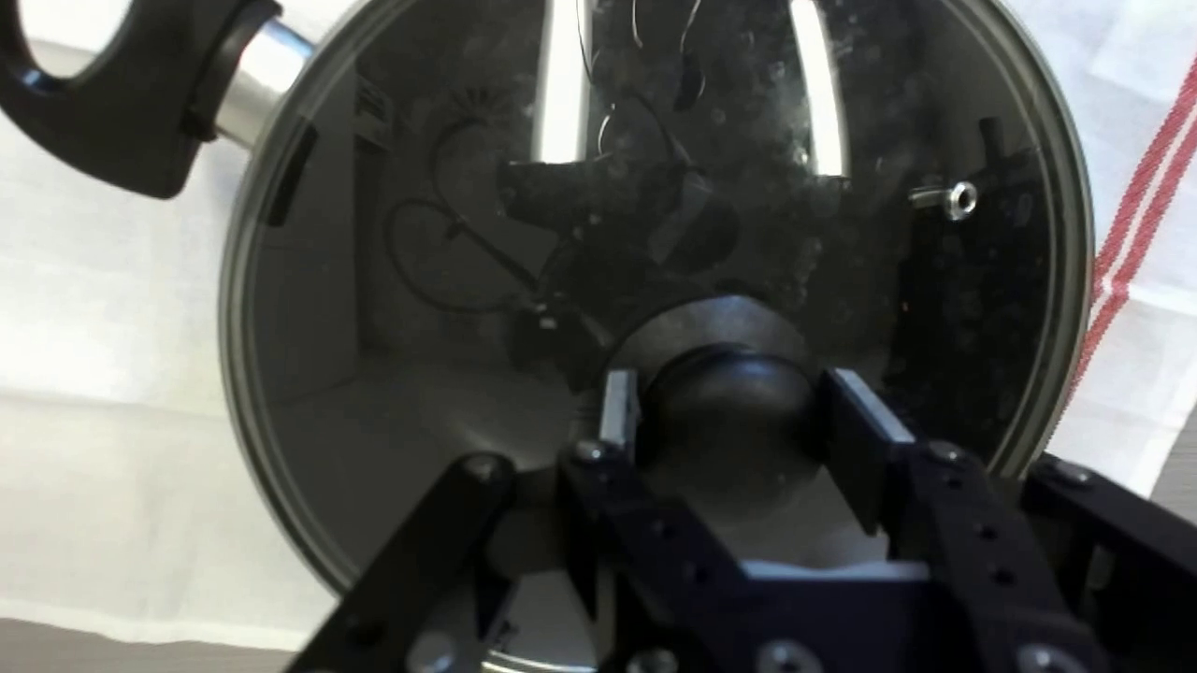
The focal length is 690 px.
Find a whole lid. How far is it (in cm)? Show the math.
Pixel: (550, 169)
Edge pixels: (224, 317), (1084, 171)
Span in pixels = √((1084 − 224)² + (317 − 171)²) = 872 px
Actual span ≈ 25.6 cm
Depth = focal length × actual span / span in pixels = 690 × 25.6 / 872 = 20.3 cm
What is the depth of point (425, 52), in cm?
18.1
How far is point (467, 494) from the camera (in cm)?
11.0
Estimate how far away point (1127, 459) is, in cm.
37.1
